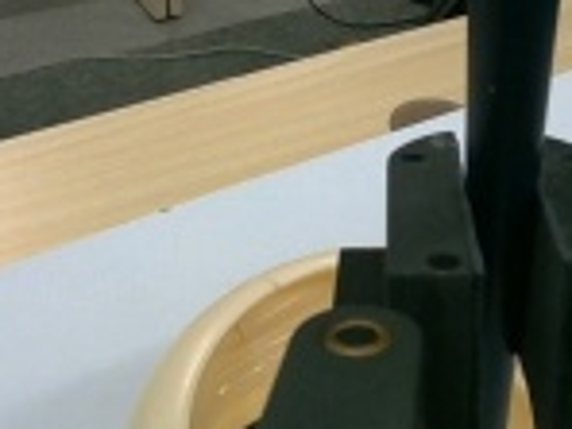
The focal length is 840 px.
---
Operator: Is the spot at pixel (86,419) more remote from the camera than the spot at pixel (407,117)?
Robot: nope
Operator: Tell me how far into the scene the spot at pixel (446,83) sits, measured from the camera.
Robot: ~44.4 cm
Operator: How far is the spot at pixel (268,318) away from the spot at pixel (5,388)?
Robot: ~13.0 cm
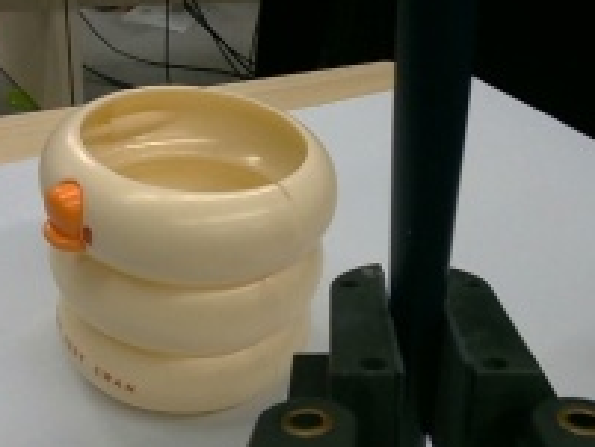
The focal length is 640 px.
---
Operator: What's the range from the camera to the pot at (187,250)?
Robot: ~20.1 cm
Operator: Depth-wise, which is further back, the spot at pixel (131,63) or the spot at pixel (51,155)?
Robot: the spot at pixel (131,63)
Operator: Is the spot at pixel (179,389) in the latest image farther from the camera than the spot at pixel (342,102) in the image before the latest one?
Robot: nope
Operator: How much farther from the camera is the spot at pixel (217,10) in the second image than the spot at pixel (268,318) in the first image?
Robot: 173.8 cm
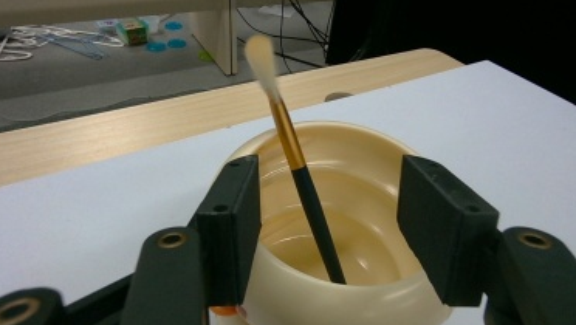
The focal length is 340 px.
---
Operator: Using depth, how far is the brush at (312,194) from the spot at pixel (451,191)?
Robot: ~5.9 cm
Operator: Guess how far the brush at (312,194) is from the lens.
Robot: ~12.9 cm
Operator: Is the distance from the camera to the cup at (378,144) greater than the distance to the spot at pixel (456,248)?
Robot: yep
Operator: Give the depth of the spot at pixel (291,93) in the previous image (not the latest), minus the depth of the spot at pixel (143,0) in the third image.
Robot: -72.4 cm
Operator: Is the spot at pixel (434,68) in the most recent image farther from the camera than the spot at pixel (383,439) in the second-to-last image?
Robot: yep
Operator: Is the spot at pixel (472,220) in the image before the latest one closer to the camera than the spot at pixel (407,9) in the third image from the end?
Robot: yep
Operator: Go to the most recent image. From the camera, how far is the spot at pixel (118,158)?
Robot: ~26.9 cm
